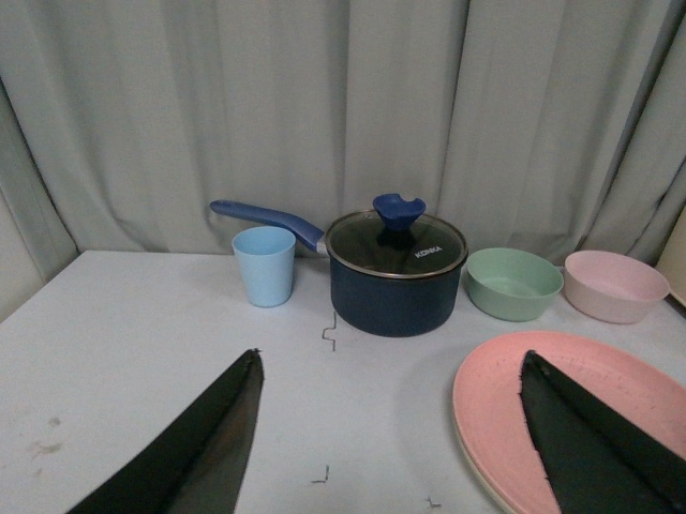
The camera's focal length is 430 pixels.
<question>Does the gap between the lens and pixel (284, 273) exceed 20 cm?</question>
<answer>yes</answer>
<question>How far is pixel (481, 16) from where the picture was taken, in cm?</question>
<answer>44.3 cm</answer>
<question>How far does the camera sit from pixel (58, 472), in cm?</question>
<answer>35.4 cm</answer>
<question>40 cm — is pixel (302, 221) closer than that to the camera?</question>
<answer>no</answer>
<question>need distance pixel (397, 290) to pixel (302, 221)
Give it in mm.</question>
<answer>175 mm</answer>
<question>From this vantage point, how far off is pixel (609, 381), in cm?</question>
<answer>43.0 cm</answer>
